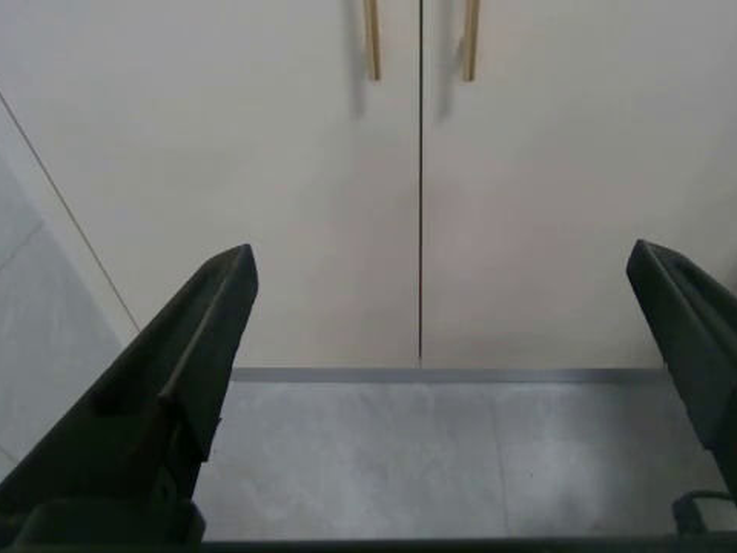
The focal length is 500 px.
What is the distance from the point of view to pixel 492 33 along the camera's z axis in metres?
0.408

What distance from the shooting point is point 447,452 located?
741mm

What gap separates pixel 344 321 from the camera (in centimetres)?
66.1

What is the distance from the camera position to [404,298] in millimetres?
628

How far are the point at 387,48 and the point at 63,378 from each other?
52.0 centimetres

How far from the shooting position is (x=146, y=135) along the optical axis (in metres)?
0.490

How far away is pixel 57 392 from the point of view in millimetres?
603

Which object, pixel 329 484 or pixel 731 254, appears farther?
pixel 329 484

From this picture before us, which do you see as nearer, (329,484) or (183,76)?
(183,76)

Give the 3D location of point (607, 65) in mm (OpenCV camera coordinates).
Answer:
(207, -183, 419)

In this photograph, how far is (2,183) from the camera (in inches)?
20.24

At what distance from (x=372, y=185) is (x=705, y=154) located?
33.3cm

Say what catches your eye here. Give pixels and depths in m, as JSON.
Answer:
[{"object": "cabinet doors", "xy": [426, 168], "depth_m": 0.500}]

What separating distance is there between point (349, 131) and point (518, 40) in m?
0.168

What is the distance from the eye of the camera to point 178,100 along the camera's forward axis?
1.524ft

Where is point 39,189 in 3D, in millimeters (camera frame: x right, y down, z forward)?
(-333, -88, 537)

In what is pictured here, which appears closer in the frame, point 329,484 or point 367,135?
point 367,135

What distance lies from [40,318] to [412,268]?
41.3 cm
